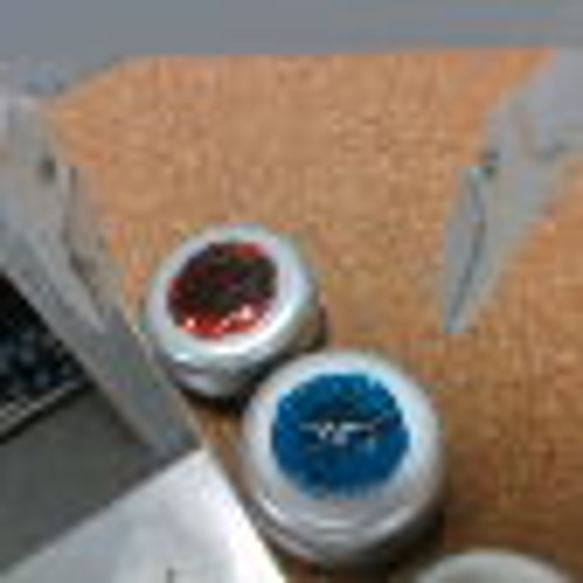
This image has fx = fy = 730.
What's the distance from my viewpoint to the spot located at (343, 433)? In cm, please.
Roughly 22.3 centimetres
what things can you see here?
two round silver containers, part of a laptop-like device, a pale rounded rim at the bottom edge, two gripper fingers and a speckled brown surface.
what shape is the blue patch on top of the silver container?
roughly round
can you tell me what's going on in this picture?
a gripper with two open fingers is over a speckled brown surface where two round silver containers sit beside what looks like part of a laptop.
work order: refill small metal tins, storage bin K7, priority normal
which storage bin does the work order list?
the work order lists storage bin K7.
